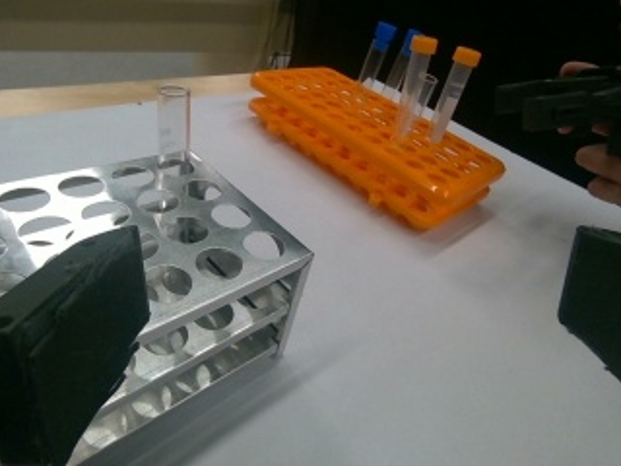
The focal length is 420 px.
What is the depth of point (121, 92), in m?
0.482
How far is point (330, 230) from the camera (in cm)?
33.3
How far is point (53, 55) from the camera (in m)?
1.381
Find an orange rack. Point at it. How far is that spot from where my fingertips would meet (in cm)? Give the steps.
Where the fingertips would meet: at (345, 240), depth ≈ 11.2 cm
Orange rack: at (422, 179), depth ≈ 33.0 cm
Forward = object depth - fingertip depth = 33.0 - 11.2 = 21.8 cm
Right of the fingertips ≈ 7.9 cm
Down from the fingertips ≈ -4.4 cm
Total distance = √(forward² + right² + down²) = √(21.8² + 7.9² + (-4.4)²) = 23.6 cm
